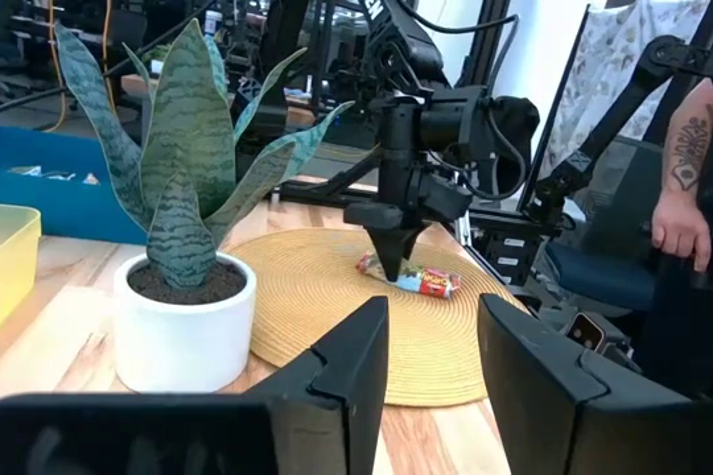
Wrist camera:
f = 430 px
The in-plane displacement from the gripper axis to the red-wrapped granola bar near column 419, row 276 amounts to 15 mm right and 168 mm down.
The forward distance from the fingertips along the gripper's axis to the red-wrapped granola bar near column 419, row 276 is 391 mm.
